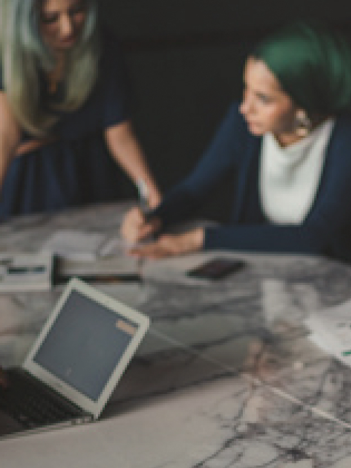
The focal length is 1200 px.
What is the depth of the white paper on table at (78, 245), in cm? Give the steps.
Edge pixels: (44, 243), (114, 249)
True span parallel to the image plane ≈ 18.9 cm
Apparent span = √((114 − 44)² + (249 − 243)²) = 70 px
Distance = focal length × true span / apparent span = 1200 × 18.9 / 70 = 324.0 cm
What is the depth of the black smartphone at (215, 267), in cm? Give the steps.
Edge pixels: (185, 275), (246, 263)
True span parallel to the image plane ≈ 15.5 cm
Apparent span = √((246 − 185)² + (275 − 263)²) = 62 px
Distance = focal length × true span / apparent span = 1200 × 15.5 / 62 = 300.0 cm
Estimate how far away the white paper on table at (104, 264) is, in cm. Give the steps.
Edge pixels: (59, 266), (140, 266)
True span parallel to the image plane ≈ 20.7 cm
Apparent span = 140 − 59 = 81 px
Distance = focal length × true span / apparent span = 1200 × 20.7 / 81 = 306.7 cm
